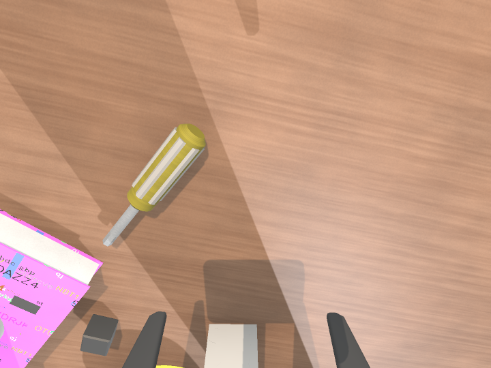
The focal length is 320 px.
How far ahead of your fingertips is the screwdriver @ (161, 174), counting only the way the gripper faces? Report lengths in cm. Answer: 6.6cm
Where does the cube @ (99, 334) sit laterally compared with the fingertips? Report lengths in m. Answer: Left 0.108m
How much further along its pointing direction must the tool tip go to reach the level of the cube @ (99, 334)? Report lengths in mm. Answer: 52mm
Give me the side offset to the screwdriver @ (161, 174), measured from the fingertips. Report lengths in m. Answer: Left 0.045m
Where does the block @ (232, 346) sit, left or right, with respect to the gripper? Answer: Left
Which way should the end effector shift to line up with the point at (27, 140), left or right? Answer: Left
